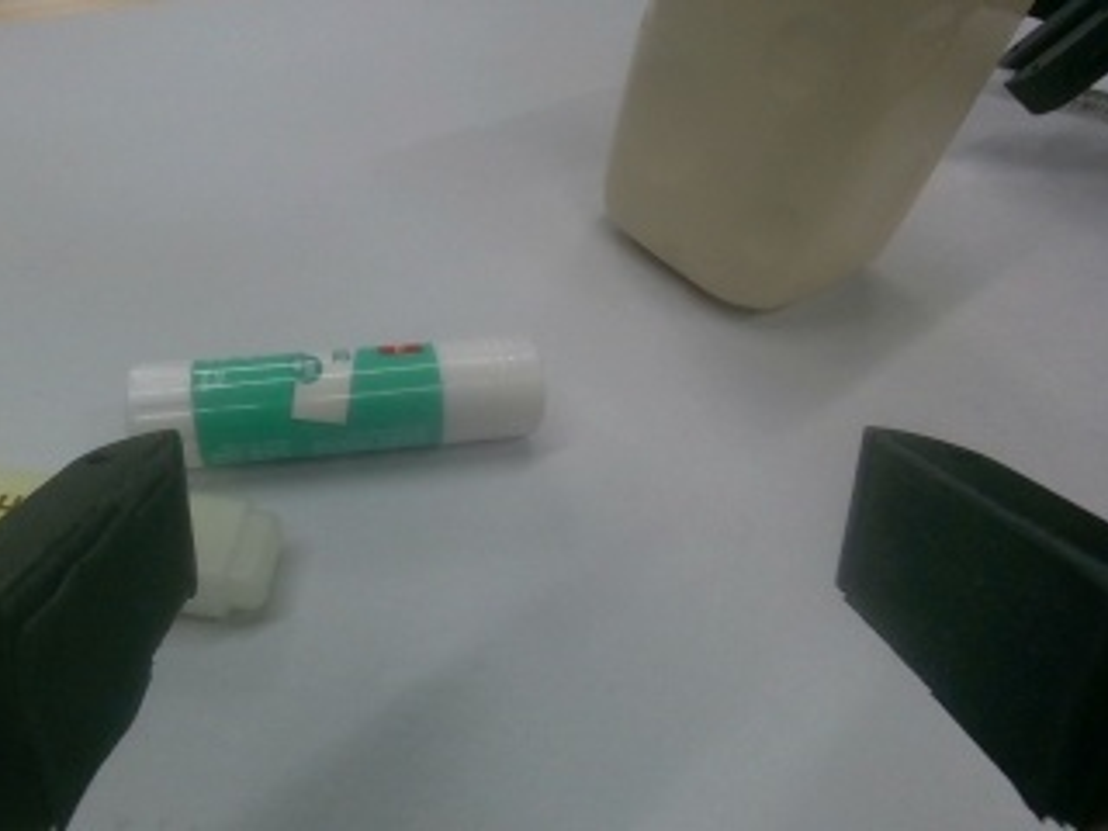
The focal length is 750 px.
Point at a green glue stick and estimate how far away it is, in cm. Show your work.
Location: (327, 403)
Endpoints: (129, 419), (543, 385)
Apparent span = sqrt((543 - 129)^2 + (419 - 385)^2) = 415 px
Actual span: about 9.6 cm
Depth = focal length * actual span / apparent span = 750 * 9.6 / 415 = 17.3 cm
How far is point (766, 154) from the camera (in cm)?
20.2
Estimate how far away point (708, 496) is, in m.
0.192
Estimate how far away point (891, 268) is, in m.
0.271
